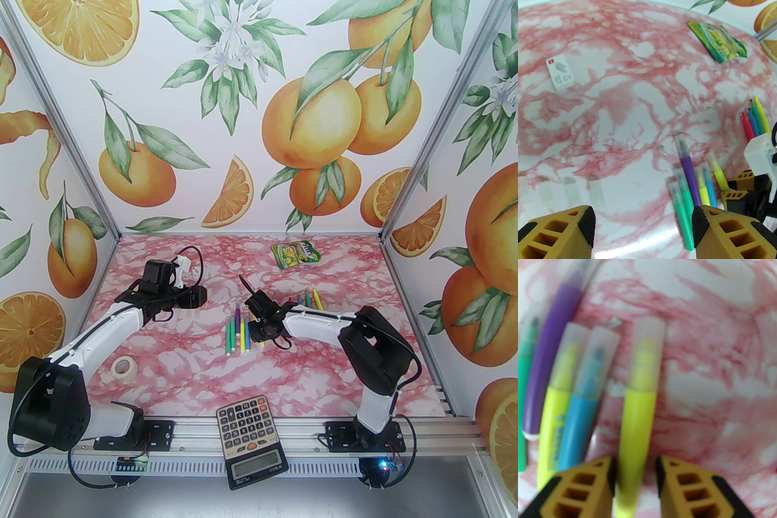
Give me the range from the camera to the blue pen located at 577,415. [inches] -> Around 3.2 inches
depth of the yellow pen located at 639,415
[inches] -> Around 3.1 inches
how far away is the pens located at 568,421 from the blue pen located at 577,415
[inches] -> Around 0.3 inches
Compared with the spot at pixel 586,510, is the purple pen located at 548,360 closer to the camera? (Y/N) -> N
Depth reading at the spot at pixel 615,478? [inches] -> Around 3.5 inches
